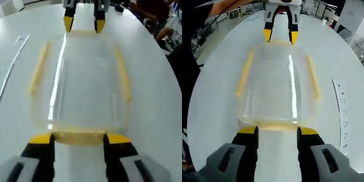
The camera is separated from the white strip at pixel (x=8, y=68) by 23.4 centimetres.
The camera is separated from pixel (x=8, y=66) by 23.7 centimetres.
The camera is separated from pixel (x=15, y=53) by 26.3 centimetres.
The camera is separated from pixel (x=9, y=27) by 35.9 centimetres.
The camera is separated from pixel (x=10, y=30) by 33.8 centimetres.
The camera is separated from pixel (x=106, y=7) by 17.2 centimetres.
The estimated depth of pixel (x=73, y=151) from the camera is 16.8 centimetres.
